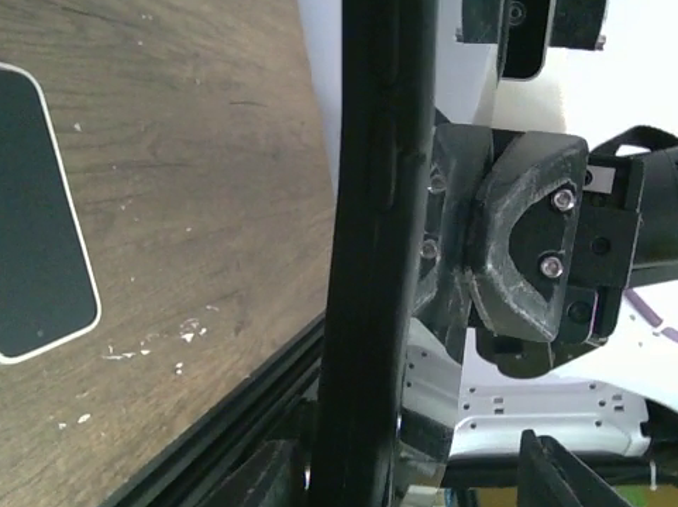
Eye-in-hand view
[INFO] the phone at <24, 285> side-to-side offset: left: 0.20 m
[INFO] tool tip to the phone at <24, 285> along axis: 0.19 m
